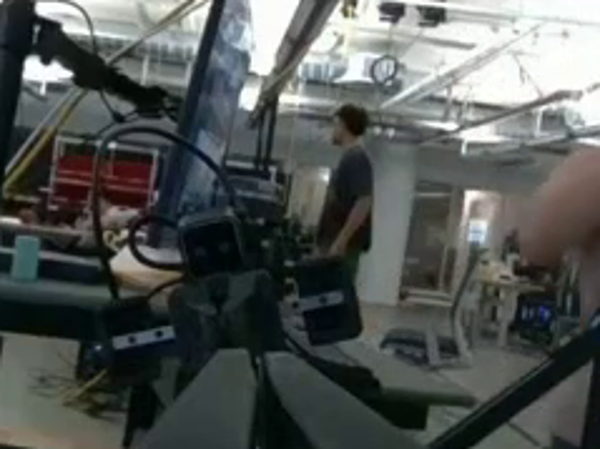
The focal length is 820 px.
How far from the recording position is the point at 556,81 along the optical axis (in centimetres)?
483.7

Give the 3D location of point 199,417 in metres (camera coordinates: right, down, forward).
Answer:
(-0.010, 0.020, 0.081)

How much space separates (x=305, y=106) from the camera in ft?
15.197

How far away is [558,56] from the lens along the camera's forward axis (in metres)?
4.834

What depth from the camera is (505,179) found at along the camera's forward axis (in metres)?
4.828

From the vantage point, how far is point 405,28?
4.774 m

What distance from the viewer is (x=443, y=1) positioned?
4.770 metres

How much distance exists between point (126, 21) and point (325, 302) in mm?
4283

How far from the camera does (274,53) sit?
448.8 cm

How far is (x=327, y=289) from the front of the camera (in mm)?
567

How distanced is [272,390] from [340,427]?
0.013 metres

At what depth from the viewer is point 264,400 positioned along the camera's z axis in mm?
91

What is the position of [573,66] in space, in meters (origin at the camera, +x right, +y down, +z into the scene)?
(1.507, -0.885, 4.838)

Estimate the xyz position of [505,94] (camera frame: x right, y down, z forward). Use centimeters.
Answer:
(113.8, -73.6, 483.0)
